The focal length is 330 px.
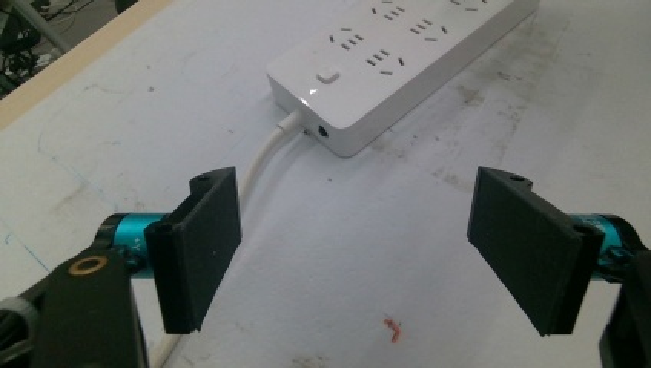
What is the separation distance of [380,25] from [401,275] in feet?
0.572

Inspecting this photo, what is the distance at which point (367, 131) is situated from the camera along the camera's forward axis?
21.1cm

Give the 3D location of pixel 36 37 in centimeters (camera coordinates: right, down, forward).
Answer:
(-143.6, -72.8, 164.3)

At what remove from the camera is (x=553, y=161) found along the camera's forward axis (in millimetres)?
197

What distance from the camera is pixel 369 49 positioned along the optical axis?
0.746ft

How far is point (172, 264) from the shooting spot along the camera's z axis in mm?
72

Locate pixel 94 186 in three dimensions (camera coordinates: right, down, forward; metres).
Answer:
(-0.169, 0.002, 0.242)

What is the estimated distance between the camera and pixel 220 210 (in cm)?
9.2

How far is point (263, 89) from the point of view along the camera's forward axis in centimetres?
26.7

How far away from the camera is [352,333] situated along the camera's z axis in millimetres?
165

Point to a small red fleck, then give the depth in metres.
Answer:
(392, 327), 0.164 metres

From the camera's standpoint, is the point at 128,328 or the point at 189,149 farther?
the point at 189,149

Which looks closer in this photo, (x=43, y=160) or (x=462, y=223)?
(x=462, y=223)

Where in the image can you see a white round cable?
[264, 157]

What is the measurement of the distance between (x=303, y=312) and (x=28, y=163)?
25.8 cm

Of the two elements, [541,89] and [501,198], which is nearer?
[501,198]

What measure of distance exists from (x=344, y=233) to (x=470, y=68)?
0.517 ft

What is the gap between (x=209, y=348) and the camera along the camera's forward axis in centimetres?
17.1

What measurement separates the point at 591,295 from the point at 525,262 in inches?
4.39
